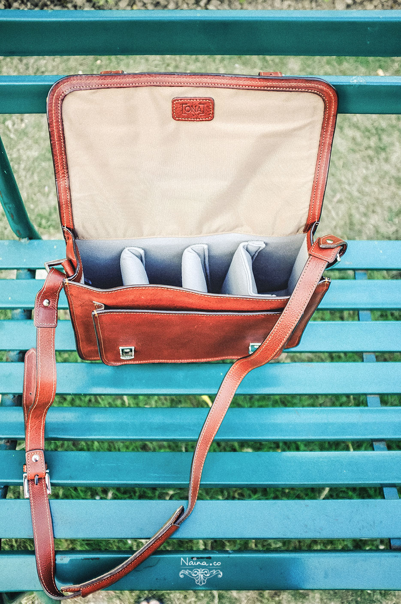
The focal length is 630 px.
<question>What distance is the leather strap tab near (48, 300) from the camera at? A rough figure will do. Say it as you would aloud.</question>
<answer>Eighty centimetres</answer>
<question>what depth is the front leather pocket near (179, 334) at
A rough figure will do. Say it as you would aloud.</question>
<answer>Eighty-four centimetres</answer>
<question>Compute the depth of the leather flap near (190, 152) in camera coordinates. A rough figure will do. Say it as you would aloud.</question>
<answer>Eighty-three centimetres</answer>
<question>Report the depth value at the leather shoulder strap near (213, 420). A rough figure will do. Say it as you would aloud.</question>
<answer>Eighty-one centimetres</answer>
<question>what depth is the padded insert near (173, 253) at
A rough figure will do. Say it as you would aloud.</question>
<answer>Ninety-two centimetres</answer>
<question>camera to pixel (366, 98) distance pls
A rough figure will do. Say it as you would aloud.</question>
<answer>Eighty-one centimetres</answer>
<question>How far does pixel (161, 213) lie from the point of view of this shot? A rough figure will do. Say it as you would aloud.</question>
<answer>Eighty-seven centimetres</answer>
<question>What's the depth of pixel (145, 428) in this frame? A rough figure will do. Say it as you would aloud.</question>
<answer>Eighty-five centimetres</answer>
